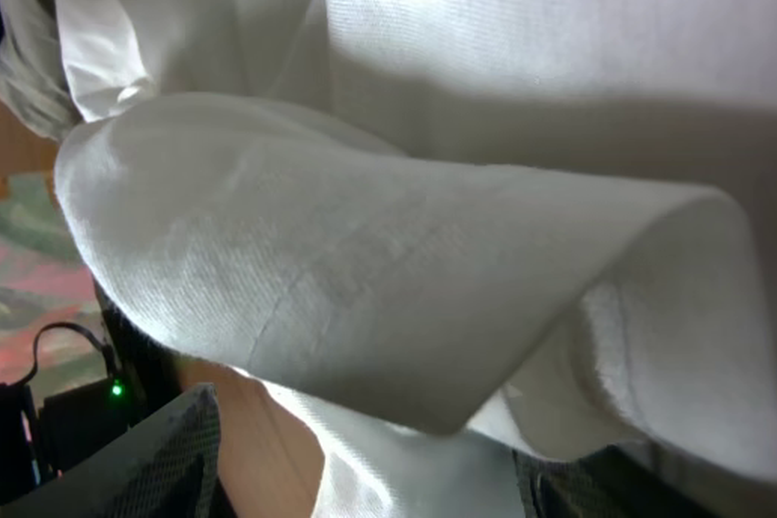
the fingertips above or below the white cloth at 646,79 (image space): Below.
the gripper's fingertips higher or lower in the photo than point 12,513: Higher.
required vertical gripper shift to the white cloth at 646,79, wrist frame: Up by 6.4 centimetres.
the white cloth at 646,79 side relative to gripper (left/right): Right.
